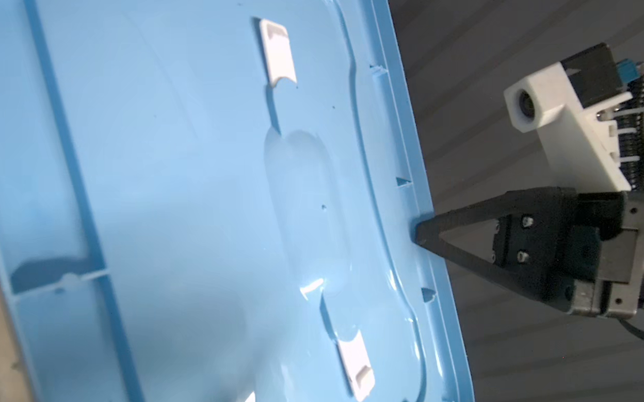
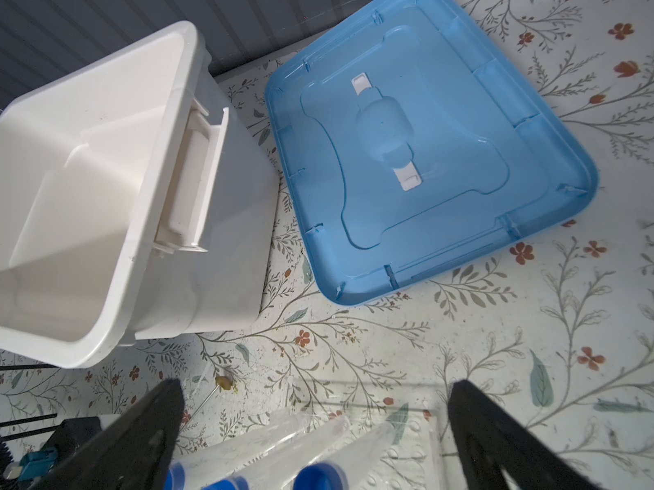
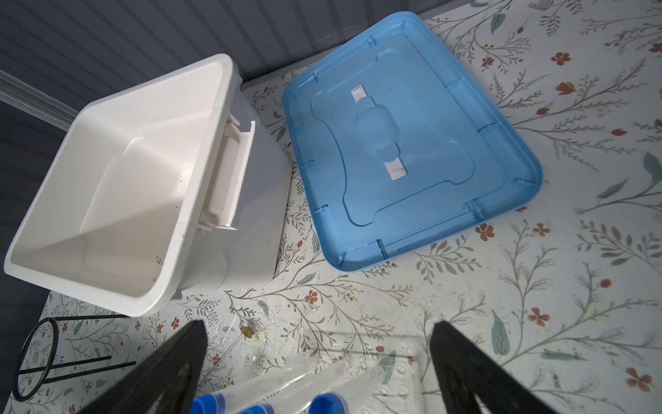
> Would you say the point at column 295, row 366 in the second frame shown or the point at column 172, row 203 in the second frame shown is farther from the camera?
the point at column 295, row 366 in the second frame shown
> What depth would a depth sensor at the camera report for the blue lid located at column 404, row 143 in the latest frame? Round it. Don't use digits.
thirty-one centimetres
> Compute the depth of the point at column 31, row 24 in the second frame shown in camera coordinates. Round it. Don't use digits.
forty-one centimetres
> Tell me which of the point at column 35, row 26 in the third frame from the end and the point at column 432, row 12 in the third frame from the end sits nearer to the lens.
the point at column 35, row 26 in the third frame from the end
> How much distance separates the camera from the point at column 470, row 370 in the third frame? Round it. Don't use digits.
seven centimetres
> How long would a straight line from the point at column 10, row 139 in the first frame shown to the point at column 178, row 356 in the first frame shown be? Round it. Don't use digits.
six centimetres
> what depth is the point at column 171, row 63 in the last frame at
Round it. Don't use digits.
fifty-one centimetres
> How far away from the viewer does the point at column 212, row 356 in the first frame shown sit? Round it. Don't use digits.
ten centimetres
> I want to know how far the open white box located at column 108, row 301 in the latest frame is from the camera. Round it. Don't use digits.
eighteen centimetres
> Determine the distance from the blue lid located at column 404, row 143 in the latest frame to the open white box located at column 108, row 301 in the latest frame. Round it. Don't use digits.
thirty-four centimetres
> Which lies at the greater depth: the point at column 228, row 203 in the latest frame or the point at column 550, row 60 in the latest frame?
the point at column 550, row 60 in the latest frame
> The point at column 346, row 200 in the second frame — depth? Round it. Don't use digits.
thirty centimetres
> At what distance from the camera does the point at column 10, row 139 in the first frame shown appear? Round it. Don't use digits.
six centimetres
